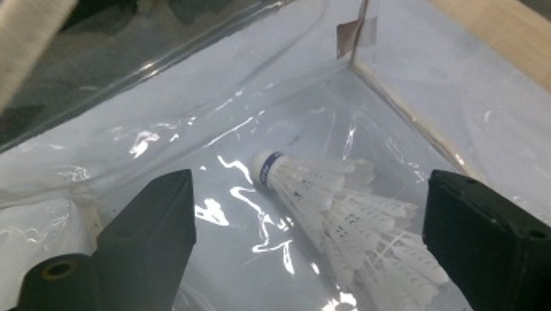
Input: Which is further off, the spot at pixel (155,66) or the spot at pixel (516,158)?
Output: The spot at pixel (155,66) is further away.
Input: Depth to the spot at pixel (111,155), please.
Output: Its depth is about 27.3 cm.
Input: Need depth of the spot at pixel (339,200) from the camera.
Output: Approximately 20.5 cm.
Input: In the actual world, the spot at pixel (516,158) is how far from the spot at pixel (155,66)?
Output: 30.4 cm or so.
Input: What's the distance from my viewpoint to the spot at pixel (202,258)?
Output: I'd say 23.1 cm.
Input: Please tell me the depth of the spot at pixel (422,294) as seen from the camera.
Output: Estimated at 16.5 cm.
Input: camera to the spot at pixel (132,174) distance pls
Output: About 26.4 cm from the camera.
